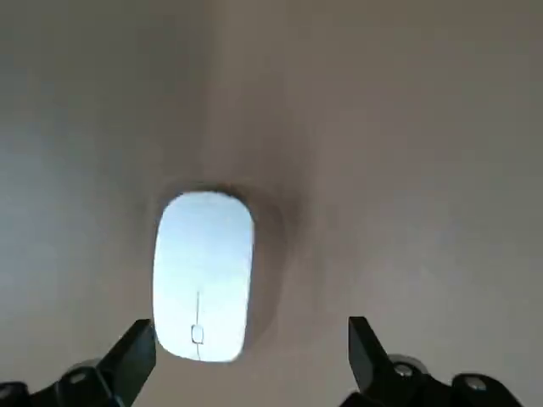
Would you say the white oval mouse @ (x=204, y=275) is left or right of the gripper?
left
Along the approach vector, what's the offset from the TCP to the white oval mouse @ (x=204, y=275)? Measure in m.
roughly 0.03 meters
